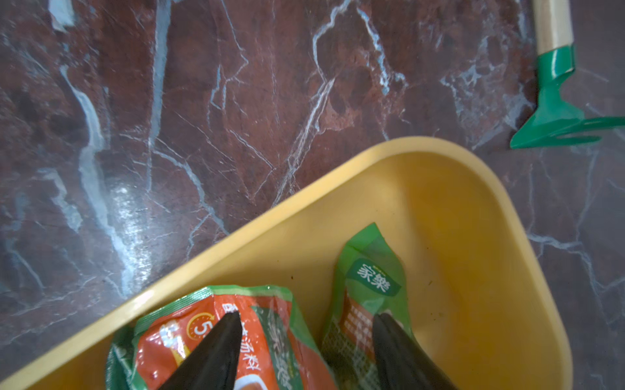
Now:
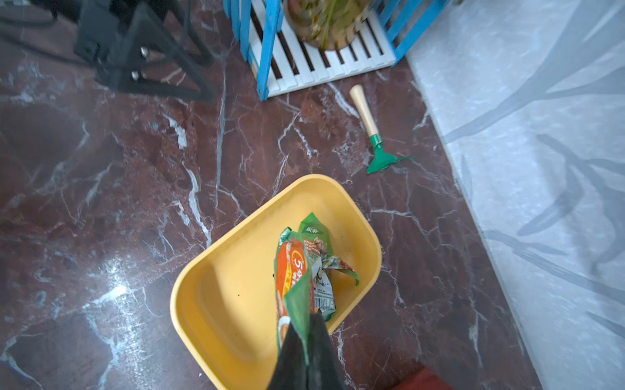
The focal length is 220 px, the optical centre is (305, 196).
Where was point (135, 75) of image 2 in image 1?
out of view
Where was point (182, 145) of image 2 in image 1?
[61, 22]
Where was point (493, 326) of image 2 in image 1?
out of view
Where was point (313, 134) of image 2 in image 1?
[403, 31]
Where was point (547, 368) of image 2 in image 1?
out of view
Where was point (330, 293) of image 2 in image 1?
out of view
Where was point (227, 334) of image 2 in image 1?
out of view
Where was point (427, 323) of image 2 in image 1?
out of view
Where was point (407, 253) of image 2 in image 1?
hidden
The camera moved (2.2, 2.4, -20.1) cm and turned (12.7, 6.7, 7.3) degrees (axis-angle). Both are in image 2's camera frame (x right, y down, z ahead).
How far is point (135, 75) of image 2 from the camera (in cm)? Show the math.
Same point in image 1: out of view, so can't triangulate
Depth: about 18.2 cm
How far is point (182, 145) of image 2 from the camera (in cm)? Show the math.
Same point in image 1: (61, 22)
Lens distortion: small, but non-square pixels can throw off triangulation
Depth: about 31.9 cm
